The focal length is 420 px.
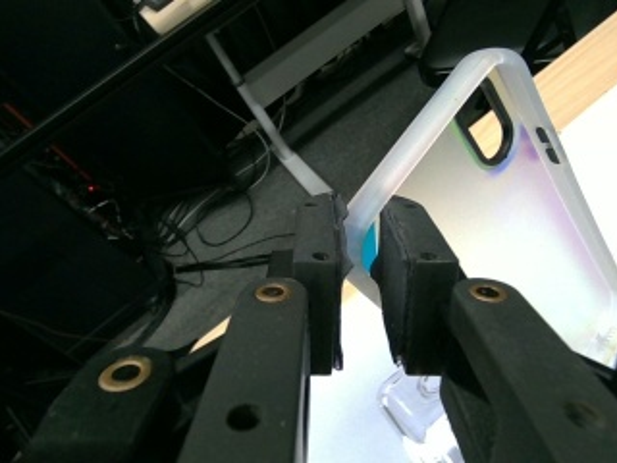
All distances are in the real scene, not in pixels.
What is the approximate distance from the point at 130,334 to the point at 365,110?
3.965 ft

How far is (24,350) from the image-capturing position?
3.713 feet

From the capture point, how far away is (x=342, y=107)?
1.81 metres

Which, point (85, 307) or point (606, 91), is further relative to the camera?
point (85, 307)

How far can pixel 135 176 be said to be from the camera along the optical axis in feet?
5.59

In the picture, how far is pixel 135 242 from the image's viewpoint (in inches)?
64.73

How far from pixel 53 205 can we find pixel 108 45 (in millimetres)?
513

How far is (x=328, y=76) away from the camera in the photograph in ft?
6.70

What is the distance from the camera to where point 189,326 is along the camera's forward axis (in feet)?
4.53

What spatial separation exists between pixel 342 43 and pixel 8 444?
5.222ft

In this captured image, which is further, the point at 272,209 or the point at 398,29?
the point at 398,29

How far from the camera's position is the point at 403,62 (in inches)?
71.06

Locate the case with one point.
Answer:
(509, 222)

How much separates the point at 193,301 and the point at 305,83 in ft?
4.05

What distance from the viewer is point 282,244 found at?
55.92 inches

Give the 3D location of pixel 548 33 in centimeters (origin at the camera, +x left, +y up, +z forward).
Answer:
(-44.7, 36.8, 74.9)

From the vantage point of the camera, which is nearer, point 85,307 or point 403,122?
point 85,307

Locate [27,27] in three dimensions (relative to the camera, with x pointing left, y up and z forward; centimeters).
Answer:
(82.4, 60.0, 127.1)
